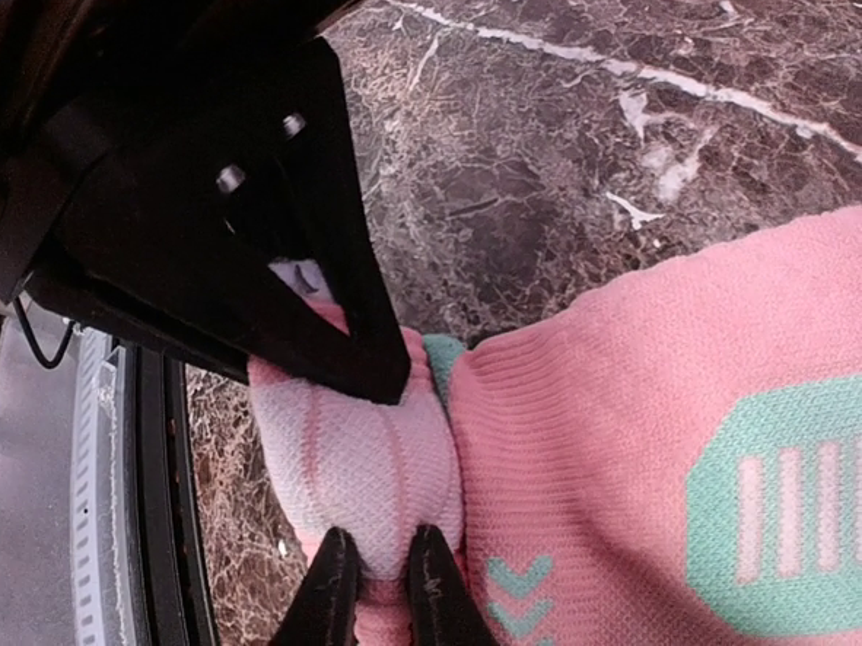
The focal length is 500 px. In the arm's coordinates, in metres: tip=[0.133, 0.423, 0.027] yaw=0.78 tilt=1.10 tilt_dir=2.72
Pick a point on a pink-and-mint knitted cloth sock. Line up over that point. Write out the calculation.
Pink-and-mint knitted cloth sock: at (659, 438)
Where the gripper would land: (383, 550)
Offset right in the image ≈ 0.056 m
Offset up in the image ≈ 0.014 m
Image right, in the arm's axes = (cos(yaw), sin(yaw)) = (cos(0.78), sin(0.78)) = (0.711, 0.703)
Image up, in the arm's axes = (-sin(yaw), cos(yaw)) = (-0.703, 0.711)
Move = offset right × image right + offset up × image up = 0.056 × (0.711, 0.703) + 0.014 × (-0.703, 0.711) = (0.030, 0.049) m
Goal = tip + move = (0.133, 0.423) + (0.030, 0.049) = (0.163, 0.472) m
Length of the move = √(0.030² + 0.049²) = 0.057 m
Lined up before the move (within 0.02 m)? 0.057 ≥ 0.02, so no
